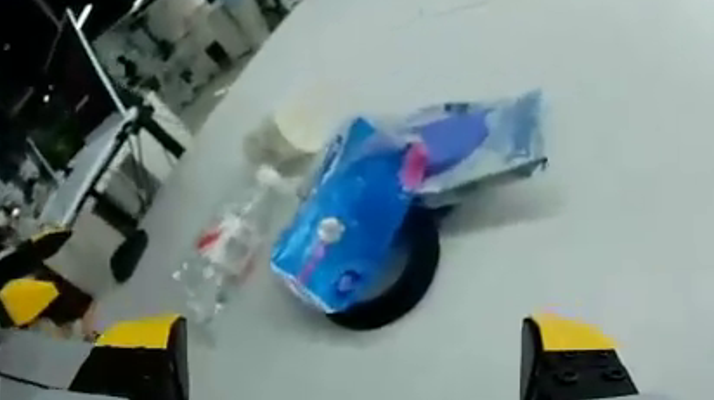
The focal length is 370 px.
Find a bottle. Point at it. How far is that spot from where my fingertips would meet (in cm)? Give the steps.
Where the fingertips would meet: pixel (377, 306), depth: about 12.8 cm
Bottle: pixel (215, 267), depth: about 32.5 cm
Ahead = object depth - fingertip depth = 32.5 - 12.8 = 19.7 cm
Right of the fingertips: about -13.7 cm
Down from the fingertips: about 5.1 cm
Straight-line distance = sqrt(ahead^2 + right^2 + down^2) = sqrt(19.7^2 + (-13.7)^2 + 5.1^2) = 24.5 cm
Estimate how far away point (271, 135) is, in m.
0.401
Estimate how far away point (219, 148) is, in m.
0.629
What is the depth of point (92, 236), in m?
1.539
